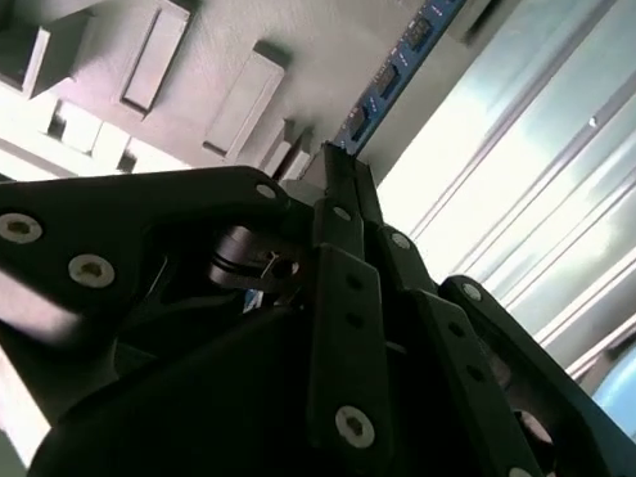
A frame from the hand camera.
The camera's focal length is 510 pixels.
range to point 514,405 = 11 cm.
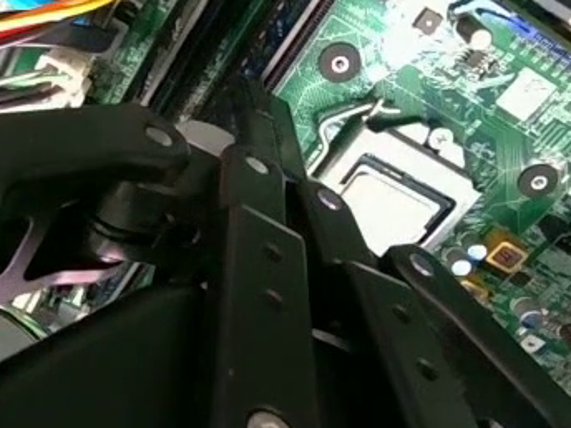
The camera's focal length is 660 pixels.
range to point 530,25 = 16 cm.
